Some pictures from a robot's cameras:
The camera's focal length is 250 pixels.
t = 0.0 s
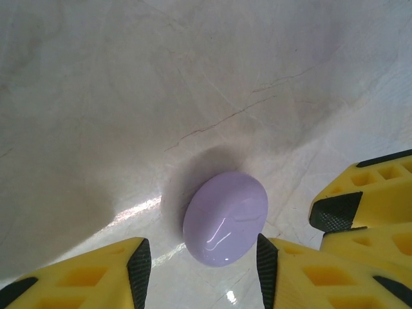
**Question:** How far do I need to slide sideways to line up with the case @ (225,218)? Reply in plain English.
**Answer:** I'd say 9 mm right.

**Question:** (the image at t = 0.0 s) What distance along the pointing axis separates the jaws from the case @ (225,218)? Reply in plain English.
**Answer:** Estimated 20 mm.

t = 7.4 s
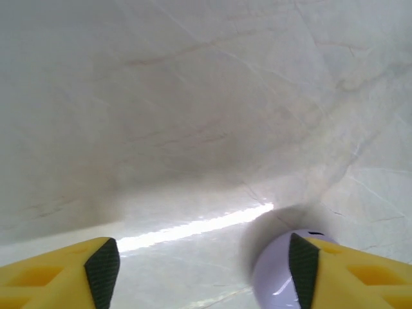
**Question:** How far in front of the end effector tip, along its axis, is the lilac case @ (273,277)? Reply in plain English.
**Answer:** About 9 mm along the axis.

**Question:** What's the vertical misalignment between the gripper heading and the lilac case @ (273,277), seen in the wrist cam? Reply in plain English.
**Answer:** Go 26 mm down.

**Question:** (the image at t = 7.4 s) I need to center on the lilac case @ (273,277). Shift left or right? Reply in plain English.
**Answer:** Hmm, right.

